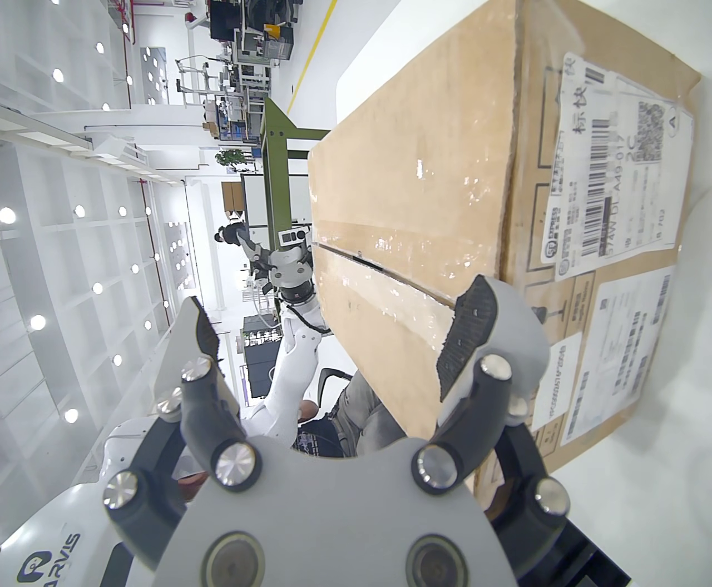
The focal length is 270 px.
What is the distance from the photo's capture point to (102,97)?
4362mm

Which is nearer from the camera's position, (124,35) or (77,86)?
(77,86)

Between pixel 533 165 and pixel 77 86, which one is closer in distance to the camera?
pixel 533 165

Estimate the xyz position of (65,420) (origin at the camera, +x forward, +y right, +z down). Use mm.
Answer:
(3552, -4090, 2051)

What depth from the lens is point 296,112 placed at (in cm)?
323.7

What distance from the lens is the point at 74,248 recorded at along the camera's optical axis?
4.127 metres

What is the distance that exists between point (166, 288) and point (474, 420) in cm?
741.2

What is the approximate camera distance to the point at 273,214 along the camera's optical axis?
755 millimetres

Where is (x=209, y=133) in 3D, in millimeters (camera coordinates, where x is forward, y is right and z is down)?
(4715, -2455, -2702)

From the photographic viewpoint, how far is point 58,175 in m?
3.936

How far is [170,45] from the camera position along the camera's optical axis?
15.275 feet

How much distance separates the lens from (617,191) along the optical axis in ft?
0.336

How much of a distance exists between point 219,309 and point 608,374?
672.7cm

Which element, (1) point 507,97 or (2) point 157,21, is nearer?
(1) point 507,97

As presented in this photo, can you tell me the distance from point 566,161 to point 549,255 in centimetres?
3.5

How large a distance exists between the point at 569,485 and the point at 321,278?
35.4cm

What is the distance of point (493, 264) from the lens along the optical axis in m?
0.099

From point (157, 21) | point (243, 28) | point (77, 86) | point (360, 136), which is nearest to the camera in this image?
point (360, 136)

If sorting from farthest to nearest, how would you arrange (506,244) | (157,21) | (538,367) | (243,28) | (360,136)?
(157,21) → (243,28) → (360,136) → (506,244) → (538,367)

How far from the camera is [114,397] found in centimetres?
439.0

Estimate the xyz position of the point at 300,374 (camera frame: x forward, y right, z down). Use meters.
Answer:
(0.534, -0.092, 0.188)

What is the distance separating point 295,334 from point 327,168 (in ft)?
1.087

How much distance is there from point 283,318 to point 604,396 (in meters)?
0.456
